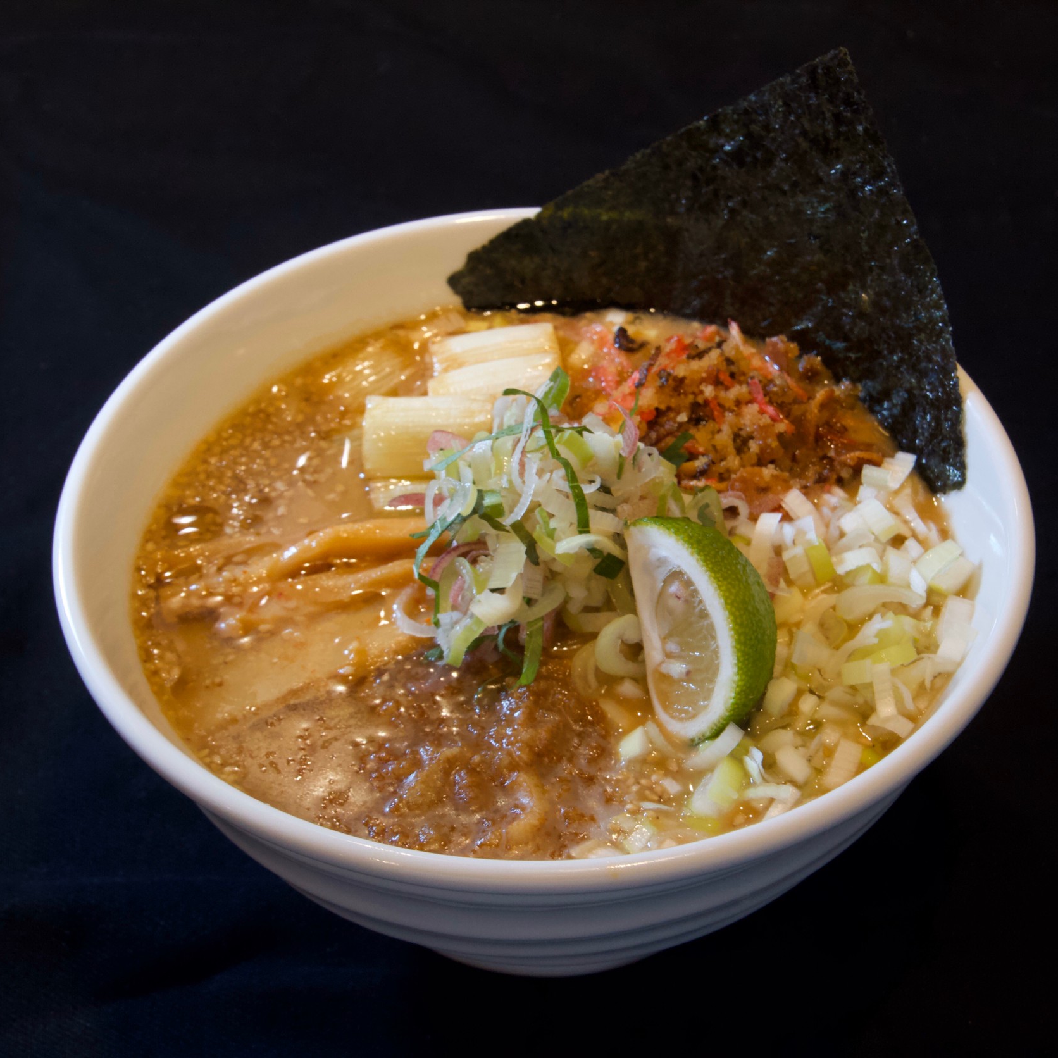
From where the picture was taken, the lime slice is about 30.8cm away.
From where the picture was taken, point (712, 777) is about 30.3cm away.
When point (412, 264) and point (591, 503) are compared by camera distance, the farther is point (412, 264).
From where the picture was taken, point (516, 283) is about 40.8cm away.
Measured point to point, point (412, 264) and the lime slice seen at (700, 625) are 15.0cm apart.
